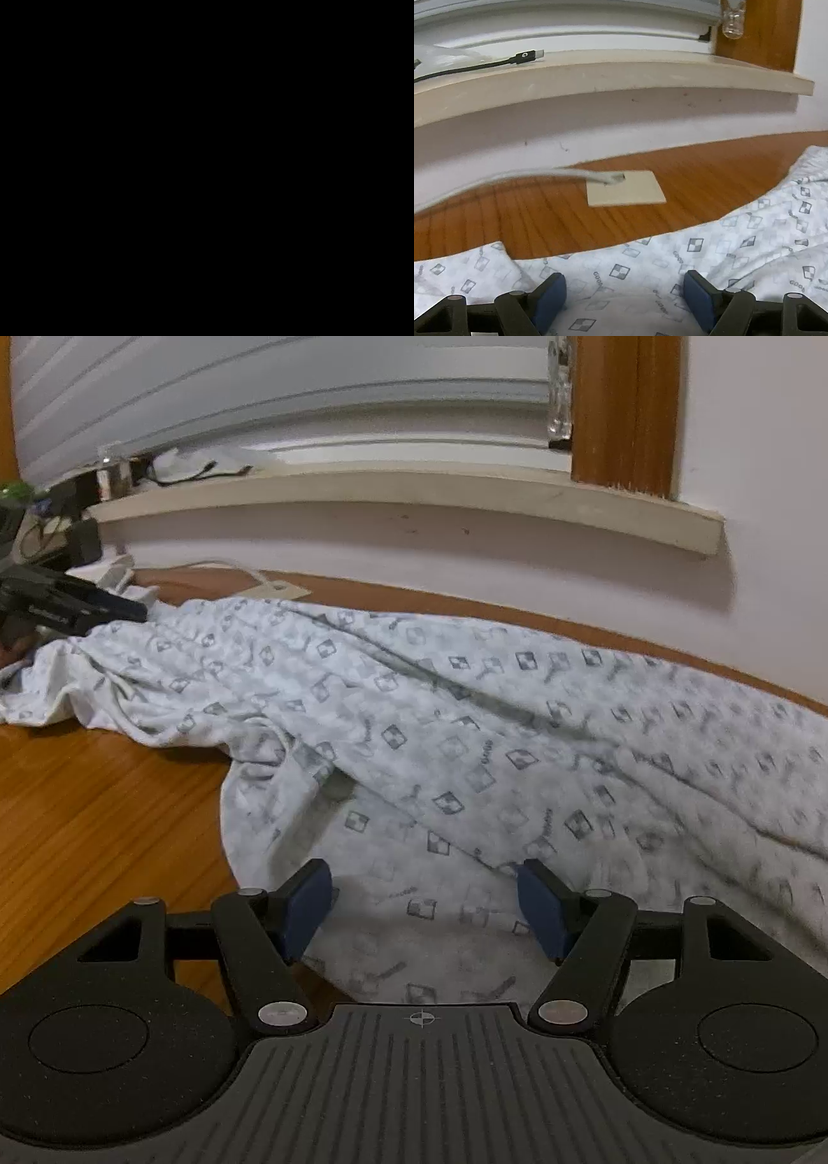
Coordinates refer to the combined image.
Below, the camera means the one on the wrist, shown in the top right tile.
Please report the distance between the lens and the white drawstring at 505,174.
22.9 centimeters.
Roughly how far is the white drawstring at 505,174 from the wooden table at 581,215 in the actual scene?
7.4 centimeters.
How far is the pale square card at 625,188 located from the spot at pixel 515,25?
22.2 centimeters.
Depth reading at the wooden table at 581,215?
22.5 centimeters.
